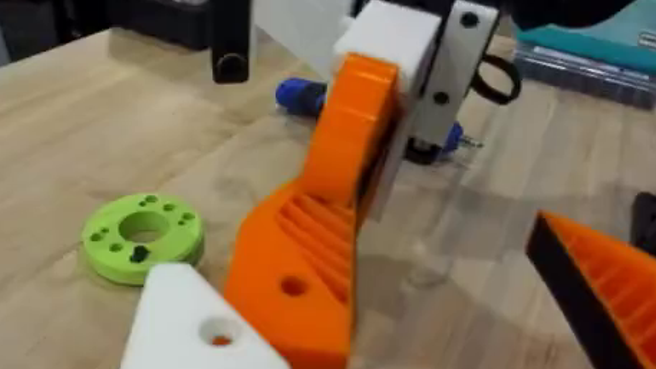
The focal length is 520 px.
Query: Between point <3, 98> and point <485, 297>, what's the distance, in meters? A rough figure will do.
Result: 0.53 m.
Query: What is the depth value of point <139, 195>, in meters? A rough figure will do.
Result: 0.42 m.
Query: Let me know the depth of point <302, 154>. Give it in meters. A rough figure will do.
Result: 0.54 m.
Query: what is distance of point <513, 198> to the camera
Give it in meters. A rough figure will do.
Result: 0.52 m.
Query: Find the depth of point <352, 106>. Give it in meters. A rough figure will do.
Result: 0.16 m.
